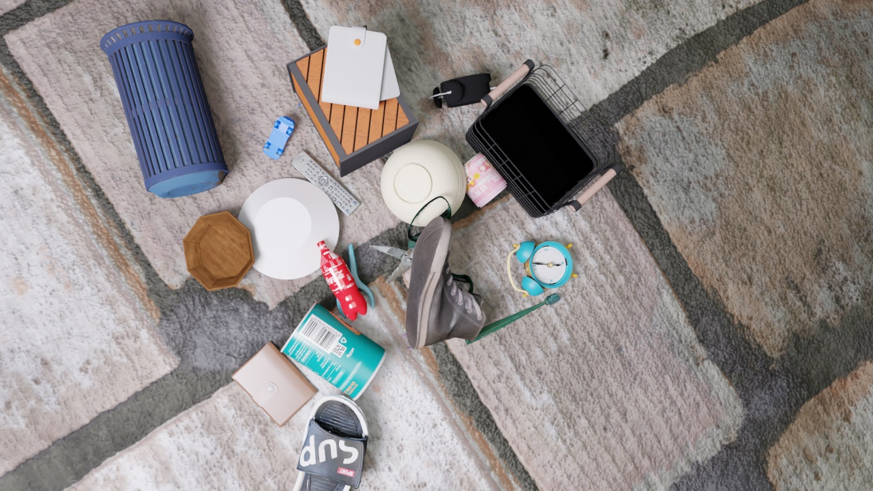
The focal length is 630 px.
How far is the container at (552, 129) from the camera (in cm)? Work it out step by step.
Opposite edges: (485, 100), (578, 209)
Physical span across the line of sight ~ 24.8 cm
Span in the image = sqrt((578 - 485)**2 + (209 - 100)**2) = 143 px
Depth = focal length * physical span / span in the image = 630 * 24.8 / 143 = 109.3 cm
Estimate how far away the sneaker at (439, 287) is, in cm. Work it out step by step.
Opposite edges: (432, 219), (450, 338)
Physical span across the line of sight ~ 20.0 cm
Span in the image = sqrt((450 - 432)**2 + (338 - 219)**2) = 120 px
Depth = focal length * physical span / span in the image = 630 * 20.0 / 120 = 105.0 cm
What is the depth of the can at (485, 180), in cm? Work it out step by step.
Opposite edges: (465, 162), (494, 198)
Physical span across the line of sight ~ 7.9 cm
Span in the image = sqrt((494 - 465)**2 + (198 - 162)**2) = 46 px
Depth = focal length * physical span / span in the image = 630 * 7.9 / 46 = 108.2 cm
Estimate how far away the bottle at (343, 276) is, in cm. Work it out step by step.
Opposite edges: (319, 241), (358, 314)
Physical span across the line of sight ~ 13.8 cm
Span in the image = sqrt((358 - 319)**2 + (314 - 241)**2) = 83 px
Depth = focal length * physical span / span in the image = 630 * 13.8 / 83 = 104.7 cm
